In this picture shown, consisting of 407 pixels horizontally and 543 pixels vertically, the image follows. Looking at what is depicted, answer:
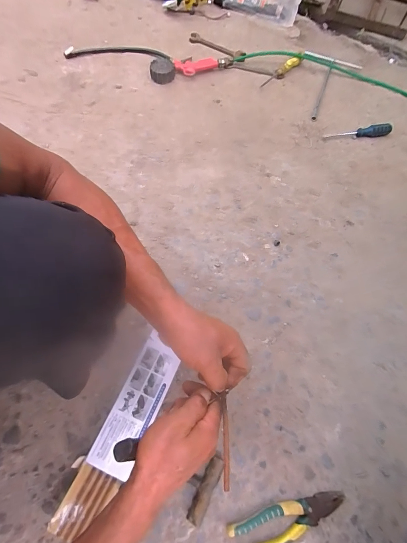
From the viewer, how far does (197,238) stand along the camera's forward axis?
64.2cm

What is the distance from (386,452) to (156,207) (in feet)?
2.217

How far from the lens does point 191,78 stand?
0.851 metres

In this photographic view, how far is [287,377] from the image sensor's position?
0.533 m

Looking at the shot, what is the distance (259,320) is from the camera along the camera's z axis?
0.580 metres

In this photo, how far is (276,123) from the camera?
0.801 metres

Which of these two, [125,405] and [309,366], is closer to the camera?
[125,405]

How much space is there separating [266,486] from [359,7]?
5.147 ft

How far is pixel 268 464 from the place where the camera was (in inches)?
18.70

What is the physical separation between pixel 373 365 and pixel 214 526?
40.3cm

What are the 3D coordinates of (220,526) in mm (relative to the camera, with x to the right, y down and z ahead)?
(28, 410, 444)

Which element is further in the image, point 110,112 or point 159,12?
point 159,12

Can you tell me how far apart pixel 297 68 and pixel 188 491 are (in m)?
1.138

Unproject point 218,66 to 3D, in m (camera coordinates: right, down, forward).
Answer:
(0.045, -0.638, 0.861)

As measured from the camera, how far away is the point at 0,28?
923 millimetres

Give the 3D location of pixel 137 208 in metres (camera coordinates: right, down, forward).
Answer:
(-0.161, -0.155, 0.675)

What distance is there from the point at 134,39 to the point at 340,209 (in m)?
0.926

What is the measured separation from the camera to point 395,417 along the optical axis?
51.8cm

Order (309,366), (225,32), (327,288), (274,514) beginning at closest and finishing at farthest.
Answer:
(274,514) → (309,366) → (327,288) → (225,32)

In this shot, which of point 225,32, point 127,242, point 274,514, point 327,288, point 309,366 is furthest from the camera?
point 225,32

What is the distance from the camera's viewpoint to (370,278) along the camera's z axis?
2.023ft

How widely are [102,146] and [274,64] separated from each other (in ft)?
1.987

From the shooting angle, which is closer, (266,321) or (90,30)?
(266,321)
